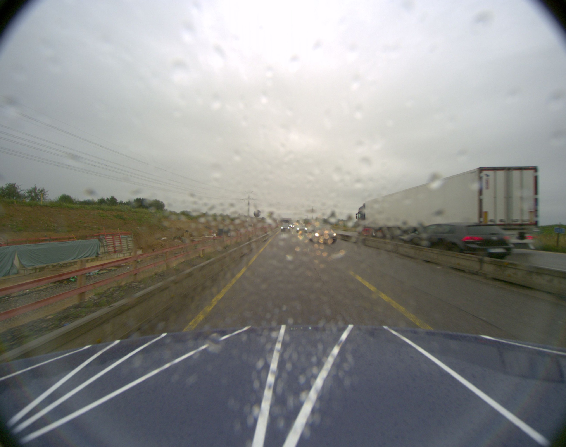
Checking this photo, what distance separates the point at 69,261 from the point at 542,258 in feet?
128

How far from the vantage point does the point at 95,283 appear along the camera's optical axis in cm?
1530

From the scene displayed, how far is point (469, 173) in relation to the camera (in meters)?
9.89

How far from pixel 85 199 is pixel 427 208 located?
106 meters

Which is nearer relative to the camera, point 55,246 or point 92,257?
point 55,246

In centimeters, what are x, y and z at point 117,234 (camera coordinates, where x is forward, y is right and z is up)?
(3551, -2982, -152)

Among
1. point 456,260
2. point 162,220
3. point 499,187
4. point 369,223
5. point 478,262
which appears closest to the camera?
point 478,262

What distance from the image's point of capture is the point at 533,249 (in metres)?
5.18

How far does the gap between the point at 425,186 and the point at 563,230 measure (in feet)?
20.2

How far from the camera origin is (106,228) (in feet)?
115

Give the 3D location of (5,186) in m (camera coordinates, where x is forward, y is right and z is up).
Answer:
(58.78, -82.33, 11.52)

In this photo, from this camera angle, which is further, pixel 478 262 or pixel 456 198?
pixel 456 198

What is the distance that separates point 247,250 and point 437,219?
1152 centimetres

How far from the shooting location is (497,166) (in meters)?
8.57

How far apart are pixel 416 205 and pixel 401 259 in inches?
288

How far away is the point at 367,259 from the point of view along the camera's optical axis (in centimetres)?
885

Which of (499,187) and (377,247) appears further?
(377,247)

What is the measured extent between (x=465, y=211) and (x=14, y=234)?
42692 millimetres

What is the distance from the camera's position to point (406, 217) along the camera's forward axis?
49.6 ft

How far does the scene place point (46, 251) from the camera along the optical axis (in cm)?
2346

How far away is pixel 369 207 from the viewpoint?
22.2 meters

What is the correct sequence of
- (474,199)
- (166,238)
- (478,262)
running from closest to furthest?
(478,262) → (474,199) → (166,238)

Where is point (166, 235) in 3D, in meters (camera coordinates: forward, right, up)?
(44.33, -26.31, -2.27)
